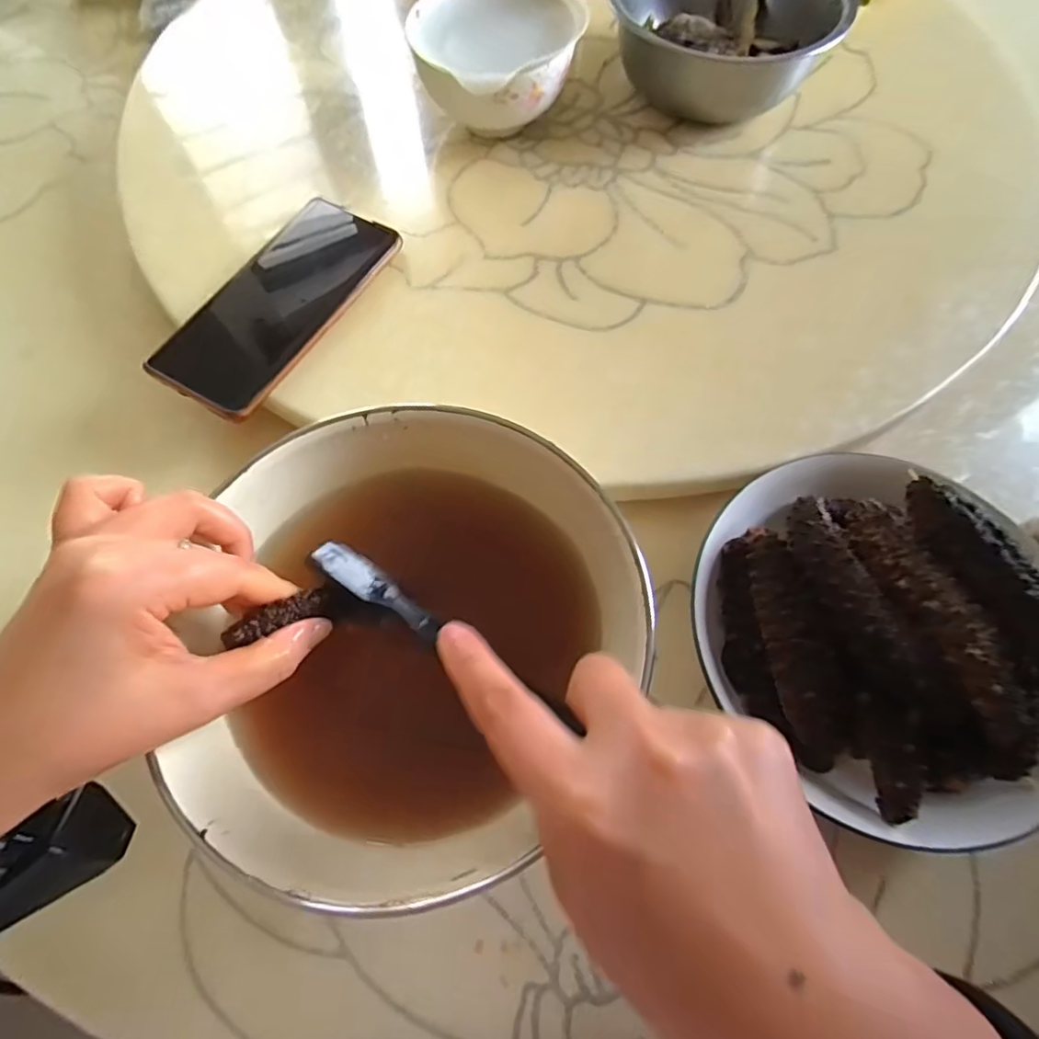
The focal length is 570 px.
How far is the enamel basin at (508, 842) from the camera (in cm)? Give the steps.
Edges: (400, 404), (400, 915)
Real size parallel to the image plane: about 23.7 cm
Size in pixels = 915 - 404 = 511 px
Depth = focal length * real size / size in pixels = 570 * 23.7 / 511 = 26.4 cm
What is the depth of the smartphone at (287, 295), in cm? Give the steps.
Edges: (187, 397), (365, 219)
Real size parallel to the image plane: about 15.4 cm
Size in pixels = sqrt((365 - 187)^2 + (397 - 219)^2) = 252 px
Depth = focal length * real size / size in pixels = 570 * 15.4 / 252 = 34.8 cm
